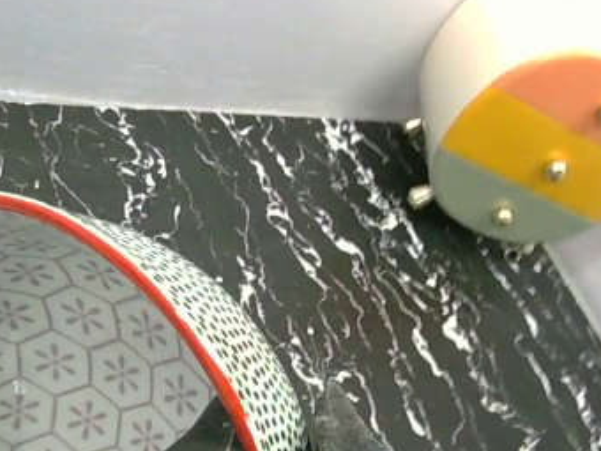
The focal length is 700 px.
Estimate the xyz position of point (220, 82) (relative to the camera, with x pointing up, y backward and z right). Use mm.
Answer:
(139, -703, -80)

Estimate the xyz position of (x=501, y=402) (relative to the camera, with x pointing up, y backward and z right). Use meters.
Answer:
(-0.172, -0.658, 0.195)

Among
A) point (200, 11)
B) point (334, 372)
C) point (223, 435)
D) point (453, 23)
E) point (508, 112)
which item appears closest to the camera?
point (223, 435)

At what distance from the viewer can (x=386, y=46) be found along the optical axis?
0.773 meters

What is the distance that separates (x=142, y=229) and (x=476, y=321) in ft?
1.173

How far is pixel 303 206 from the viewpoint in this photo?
69.4 centimetres

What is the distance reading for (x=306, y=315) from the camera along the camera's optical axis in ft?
1.985

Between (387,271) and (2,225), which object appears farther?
(387,271)

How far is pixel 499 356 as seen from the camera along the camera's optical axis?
0.700 meters

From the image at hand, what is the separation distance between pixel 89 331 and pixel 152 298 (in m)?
0.056

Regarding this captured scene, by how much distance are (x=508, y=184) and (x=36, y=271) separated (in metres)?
0.642

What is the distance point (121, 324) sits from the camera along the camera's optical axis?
6.17 inches

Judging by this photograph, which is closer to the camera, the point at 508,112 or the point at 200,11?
the point at 200,11

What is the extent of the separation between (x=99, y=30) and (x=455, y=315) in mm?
427

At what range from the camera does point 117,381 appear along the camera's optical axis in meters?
0.162

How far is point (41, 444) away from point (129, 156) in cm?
47.8

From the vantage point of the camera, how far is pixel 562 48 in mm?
633

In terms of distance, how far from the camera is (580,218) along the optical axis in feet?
2.492

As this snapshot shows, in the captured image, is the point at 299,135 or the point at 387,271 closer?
the point at 387,271

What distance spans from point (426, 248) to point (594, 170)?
18.5 cm

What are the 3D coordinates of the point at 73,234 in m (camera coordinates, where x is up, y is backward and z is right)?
(-0.002, -0.119, -0.039)

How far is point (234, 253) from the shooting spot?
23.96 inches

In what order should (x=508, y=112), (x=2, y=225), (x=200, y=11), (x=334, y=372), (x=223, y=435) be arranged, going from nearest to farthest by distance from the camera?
(x=223, y=435)
(x=2, y=225)
(x=334, y=372)
(x=200, y=11)
(x=508, y=112)
